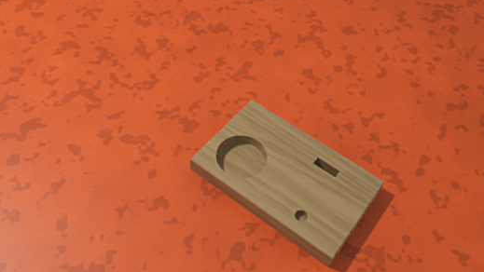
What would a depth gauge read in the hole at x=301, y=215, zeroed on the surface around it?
Approximately 0.4 cm.
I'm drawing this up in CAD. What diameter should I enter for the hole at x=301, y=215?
Approximately 0.7 cm.
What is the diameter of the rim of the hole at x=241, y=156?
Approximately 2.8 cm.
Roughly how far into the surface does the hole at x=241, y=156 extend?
Approximately 0.7 cm.
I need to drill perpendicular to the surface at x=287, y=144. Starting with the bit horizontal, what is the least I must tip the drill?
Approximately 90 deg.
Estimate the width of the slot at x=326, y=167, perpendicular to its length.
Approximately 0.5 cm.
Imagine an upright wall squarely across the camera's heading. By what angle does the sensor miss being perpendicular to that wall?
Approximately 37 deg.
